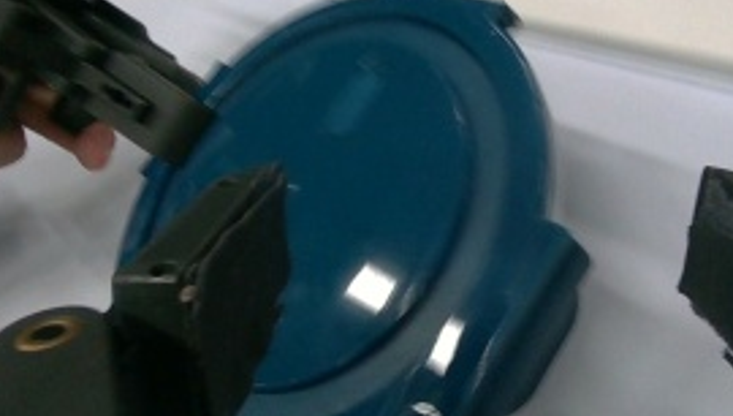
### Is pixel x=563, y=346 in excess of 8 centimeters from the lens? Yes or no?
Yes.

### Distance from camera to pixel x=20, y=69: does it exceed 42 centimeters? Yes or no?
No.

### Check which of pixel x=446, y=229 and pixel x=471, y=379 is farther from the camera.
Pixel x=446, y=229.

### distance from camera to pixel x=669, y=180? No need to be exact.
22 centimeters.

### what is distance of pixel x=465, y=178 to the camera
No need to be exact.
15 centimeters.

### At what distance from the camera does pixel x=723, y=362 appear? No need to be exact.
17 centimeters.

